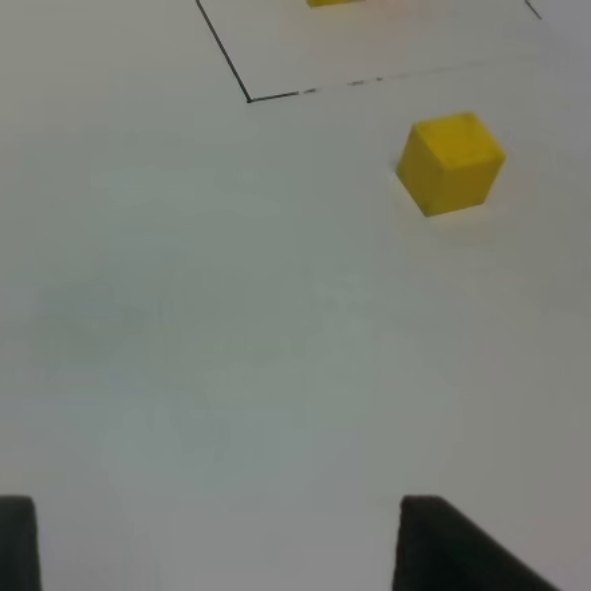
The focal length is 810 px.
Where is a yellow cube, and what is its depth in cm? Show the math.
Location: (452, 161)
Edges: (397, 175), (503, 151)
Apparent size = √((503 - 397)² + (175 - 151)²) = 109 px
Physical size ≈ 6.0 cm
Depth = focal length · physical size / apparent size = 810 · 6.0 / 109 = 44.6 cm
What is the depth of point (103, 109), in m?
0.52
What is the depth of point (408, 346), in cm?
41.4
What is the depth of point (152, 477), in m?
0.36
